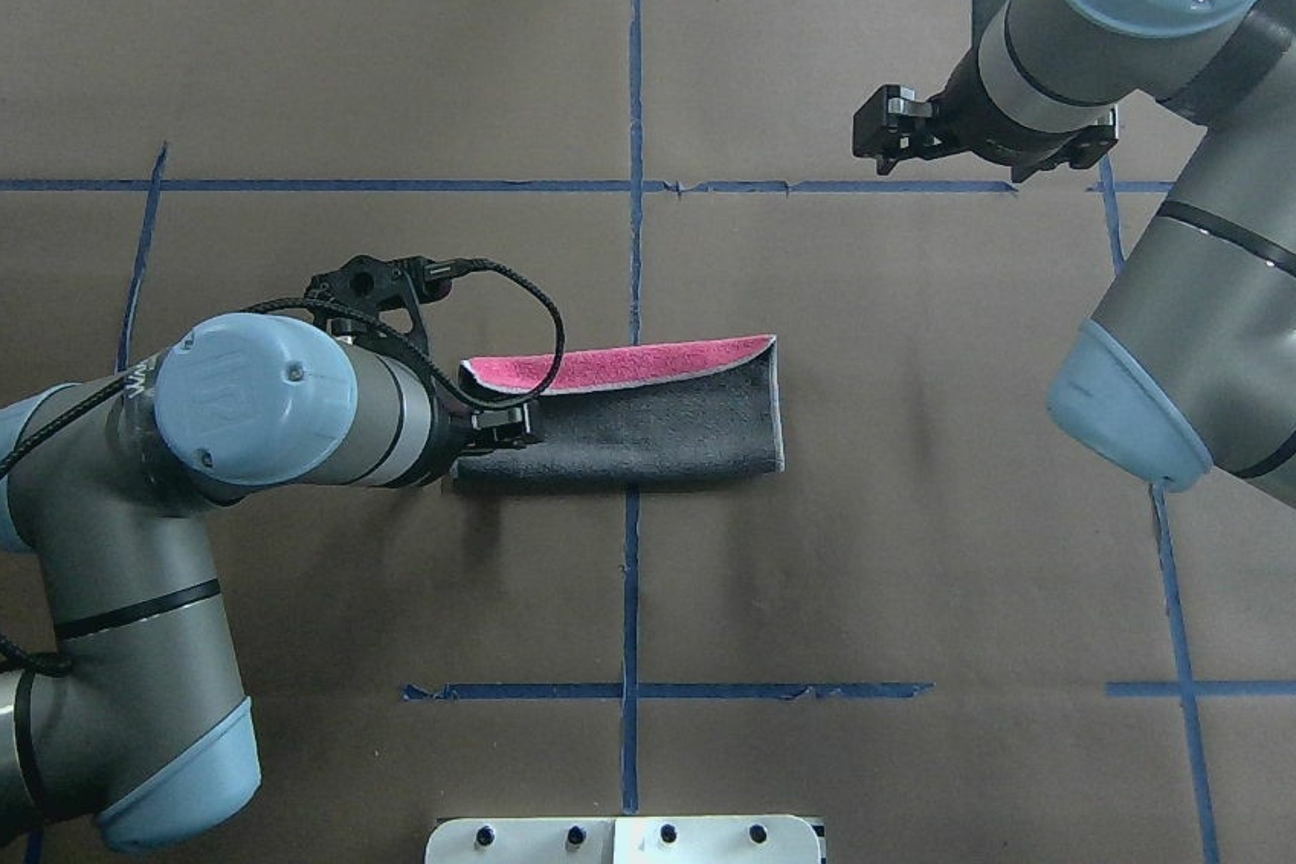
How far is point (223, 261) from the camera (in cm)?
86.7
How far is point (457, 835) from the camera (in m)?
0.709
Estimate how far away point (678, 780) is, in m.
0.736
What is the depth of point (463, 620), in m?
0.771
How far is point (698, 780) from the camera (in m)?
0.736
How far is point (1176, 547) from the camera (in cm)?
79.3
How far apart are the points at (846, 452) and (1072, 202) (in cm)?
29.4
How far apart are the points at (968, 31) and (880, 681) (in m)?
0.561
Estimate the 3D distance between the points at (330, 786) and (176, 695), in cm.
27.9
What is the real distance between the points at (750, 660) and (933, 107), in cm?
40.4
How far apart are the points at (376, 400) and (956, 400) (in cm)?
47.8
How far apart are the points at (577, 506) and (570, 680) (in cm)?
12.3
